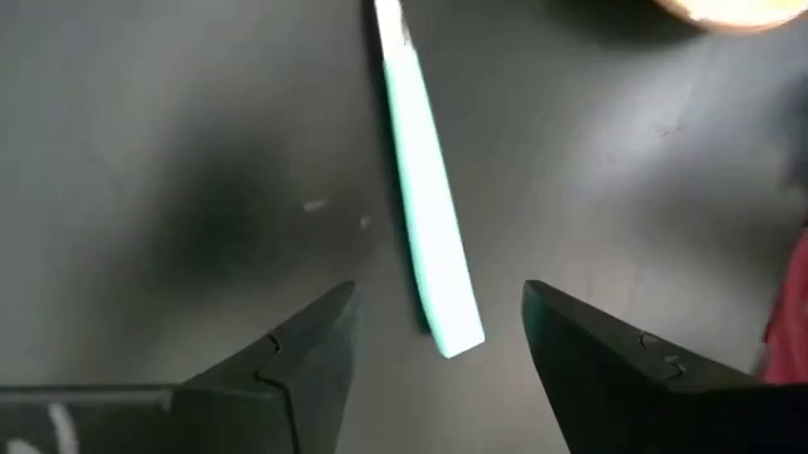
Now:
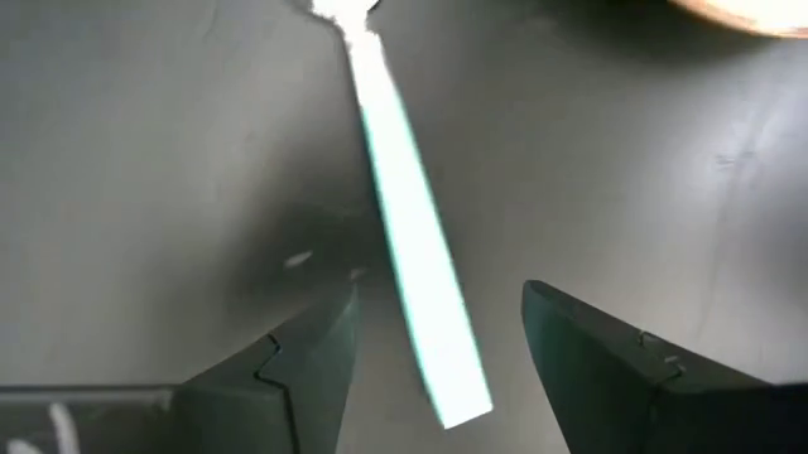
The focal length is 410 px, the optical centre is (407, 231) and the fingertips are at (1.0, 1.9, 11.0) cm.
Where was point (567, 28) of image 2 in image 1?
[548, 8]
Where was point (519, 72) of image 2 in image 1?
[506, 45]
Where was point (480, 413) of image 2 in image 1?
[475, 344]
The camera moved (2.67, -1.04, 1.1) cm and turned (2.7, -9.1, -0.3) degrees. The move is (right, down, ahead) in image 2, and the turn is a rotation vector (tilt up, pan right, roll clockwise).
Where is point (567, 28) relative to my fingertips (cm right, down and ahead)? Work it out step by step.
Match in image 1: (548, 8)
Lens distortion: small
With the camera's turn undone = (548, 8) rotated by (-2.7, 9.1, 0.3) degrees = (622, 19)
Parallax in x = 622 - 567 = 55 px
Pixels from centre = 622 - 407 = 215 px
Depth = (focal length · move right - pixels from centre · move ahead) / parallax = (410 · 2.67 - 215 · 1.1) / 55 = (1094.7 - 236.5) / 55 = 858.2 / 55 = 15.6 cm
Right of the camera = (x - centre x) · depth / focal length = (567 - 407) · 15.6 / 410 = 6.1 cm
Down from the camera = (y - centre y) · depth / focal length = (28 - 231) · 15.6 / 410 = -7.7 cm
Offset = (right, down, depth) - fingertips = (6.1, -7.7, 15.6) - (1.0, 1.9, 11.0) = (5.1, -9.6, 4.6) cm
Between the fingers? no
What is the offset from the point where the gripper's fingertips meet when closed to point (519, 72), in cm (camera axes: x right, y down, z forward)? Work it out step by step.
Match in image 1: (506, 45)
Lens distortion: small
With the camera's turn undone = (506, 45) rotated by (-2.7, 9.1, 0.3) degrees = (576, 59)
Parallax in x = 576 - 519 = 57 px
Pixels from centre = 576 - 407 = 169 px
Depth = (focal length · move right - pixels from centre · move ahead) / parallax = (410 · 2.67 - 169 · 1.1) / 57 = (1094.7 - 185.9) / 57 = 908.8 / 57 = 15.9 cm
Right of the camera = (x - centre x) · depth / focal length = (519 - 407) · 15.9 / 410 = 4.3 cm
Down from the camera = (y - centre y) · depth / focal length = (72 - 231) · 15.9 / 410 = -6.2 cm
Offset = (right, down, depth) - fingertips = (4.3, -6.2, 15.9) - (1.0, 1.9, 11.0) = (3.3, -8.1, 4.9) cm
Between the fingers? no
